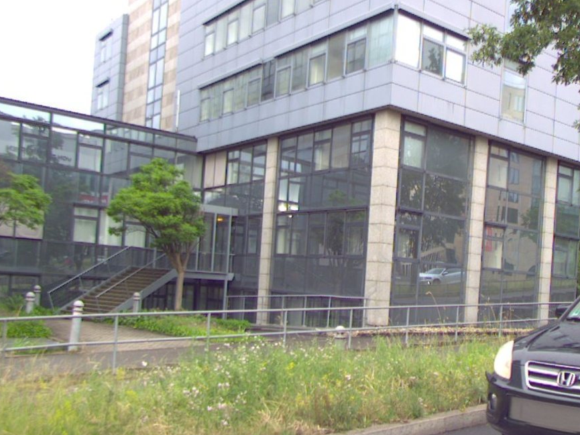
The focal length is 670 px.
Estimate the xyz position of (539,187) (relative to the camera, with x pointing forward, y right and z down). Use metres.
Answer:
(29.44, 11.25, -1.33)

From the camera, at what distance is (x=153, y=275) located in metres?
30.2

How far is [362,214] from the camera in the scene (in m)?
28.8

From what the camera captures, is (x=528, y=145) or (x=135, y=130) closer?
(x=528, y=145)

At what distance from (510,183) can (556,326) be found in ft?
79.5

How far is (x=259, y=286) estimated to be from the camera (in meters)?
30.3

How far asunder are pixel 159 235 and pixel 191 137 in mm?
9848

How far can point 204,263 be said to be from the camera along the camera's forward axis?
31.9m

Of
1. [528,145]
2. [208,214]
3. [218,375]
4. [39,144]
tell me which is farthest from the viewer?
[39,144]

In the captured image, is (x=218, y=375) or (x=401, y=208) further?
(x=401, y=208)

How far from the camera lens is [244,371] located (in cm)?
616

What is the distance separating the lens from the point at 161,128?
35396 mm

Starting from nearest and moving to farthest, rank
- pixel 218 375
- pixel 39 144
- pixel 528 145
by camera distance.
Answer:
pixel 218 375 → pixel 528 145 → pixel 39 144

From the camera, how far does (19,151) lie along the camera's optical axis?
122 feet

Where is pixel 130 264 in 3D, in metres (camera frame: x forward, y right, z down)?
(31.89, -7.46, 2.15)

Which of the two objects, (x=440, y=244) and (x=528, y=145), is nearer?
(x=440, y=244)

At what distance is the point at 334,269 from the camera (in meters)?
26.2

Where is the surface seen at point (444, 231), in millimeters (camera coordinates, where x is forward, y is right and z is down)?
(25885, 6102, 529)

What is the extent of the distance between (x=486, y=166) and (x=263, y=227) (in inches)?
400

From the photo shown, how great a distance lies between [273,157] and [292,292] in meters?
6.16

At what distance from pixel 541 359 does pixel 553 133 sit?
86.9ft

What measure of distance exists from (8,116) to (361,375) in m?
28.0

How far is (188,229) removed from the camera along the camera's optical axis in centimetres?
2584
